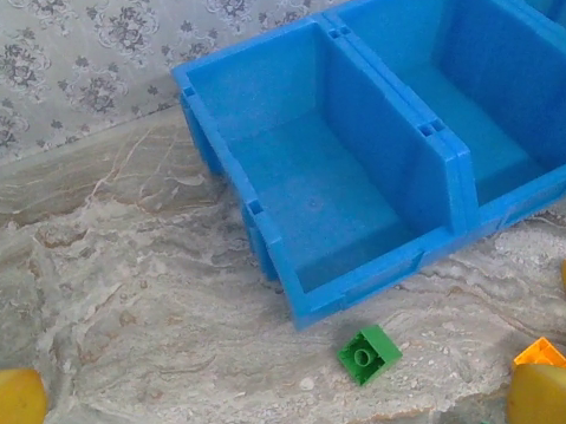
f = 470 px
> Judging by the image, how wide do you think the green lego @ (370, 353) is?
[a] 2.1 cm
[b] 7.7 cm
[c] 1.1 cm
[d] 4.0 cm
d
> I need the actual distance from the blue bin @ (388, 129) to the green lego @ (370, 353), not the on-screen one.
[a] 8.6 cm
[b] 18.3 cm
b
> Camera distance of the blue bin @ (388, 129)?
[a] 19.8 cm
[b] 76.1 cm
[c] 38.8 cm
c
